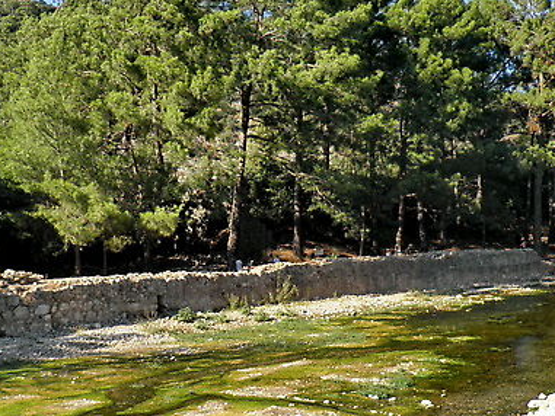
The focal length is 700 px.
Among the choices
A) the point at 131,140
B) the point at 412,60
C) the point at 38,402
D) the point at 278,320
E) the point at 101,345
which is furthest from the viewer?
the point at 412,60

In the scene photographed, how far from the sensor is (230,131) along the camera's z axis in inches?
1007

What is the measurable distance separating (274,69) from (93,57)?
593cm

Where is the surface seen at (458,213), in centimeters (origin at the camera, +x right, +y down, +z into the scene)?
(954, 35, 3787)

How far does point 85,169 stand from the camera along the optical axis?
21.7 meters

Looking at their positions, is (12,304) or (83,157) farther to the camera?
(83,157)

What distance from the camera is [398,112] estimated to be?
100 feet

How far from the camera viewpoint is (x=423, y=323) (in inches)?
761

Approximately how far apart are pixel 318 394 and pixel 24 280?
10757 millimetres

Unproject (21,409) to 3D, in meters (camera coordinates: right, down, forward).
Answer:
(-3.72, 2.92, 9.72)

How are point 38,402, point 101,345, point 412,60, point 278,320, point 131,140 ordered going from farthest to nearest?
point 412,60, point 131,140, point 278,320, point 101,345, point 38,402

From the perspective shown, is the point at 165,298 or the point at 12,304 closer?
the point at 12,304

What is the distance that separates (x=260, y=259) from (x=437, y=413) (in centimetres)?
2082

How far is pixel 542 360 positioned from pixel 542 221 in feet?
113

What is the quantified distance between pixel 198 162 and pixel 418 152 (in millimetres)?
14638

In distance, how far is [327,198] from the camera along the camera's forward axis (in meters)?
29.2

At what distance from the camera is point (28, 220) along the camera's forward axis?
22217mm

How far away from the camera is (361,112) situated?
29.6 m

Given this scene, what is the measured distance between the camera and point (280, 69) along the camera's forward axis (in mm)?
24330

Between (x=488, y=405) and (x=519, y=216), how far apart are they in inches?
1418

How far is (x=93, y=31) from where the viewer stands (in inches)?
919

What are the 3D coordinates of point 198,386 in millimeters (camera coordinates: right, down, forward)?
(-1310, 2968, 11350)
